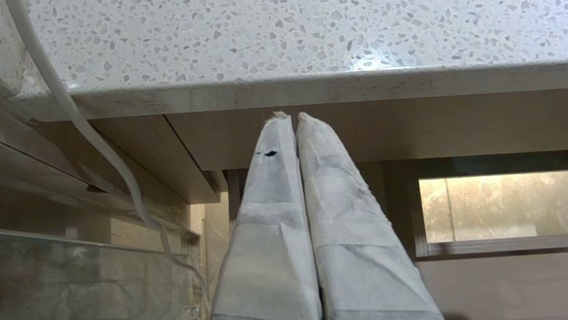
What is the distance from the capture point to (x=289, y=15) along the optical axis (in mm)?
225

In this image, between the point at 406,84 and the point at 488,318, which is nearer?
the point at 406,84

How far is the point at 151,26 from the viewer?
21.9 cm

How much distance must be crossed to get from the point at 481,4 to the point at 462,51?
29mm

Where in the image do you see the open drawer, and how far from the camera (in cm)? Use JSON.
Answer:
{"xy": [540, 286], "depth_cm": 79.0}

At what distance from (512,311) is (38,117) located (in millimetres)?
797

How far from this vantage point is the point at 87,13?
22.0cm

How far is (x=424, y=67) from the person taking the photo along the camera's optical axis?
0.222 m

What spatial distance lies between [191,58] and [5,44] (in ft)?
0.288

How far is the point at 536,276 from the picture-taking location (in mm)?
793

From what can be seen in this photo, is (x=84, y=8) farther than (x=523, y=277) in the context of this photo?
No

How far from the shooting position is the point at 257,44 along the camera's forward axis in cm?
22.0

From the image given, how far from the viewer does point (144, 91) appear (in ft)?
0.703

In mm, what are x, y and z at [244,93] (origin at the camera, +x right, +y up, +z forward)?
(-21, 33, 224)

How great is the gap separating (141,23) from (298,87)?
8.5 centimetres

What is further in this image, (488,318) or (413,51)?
(488,318)

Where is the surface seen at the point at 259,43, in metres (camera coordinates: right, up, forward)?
(-0.013, 0.057, 0.220)

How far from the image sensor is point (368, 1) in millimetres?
229
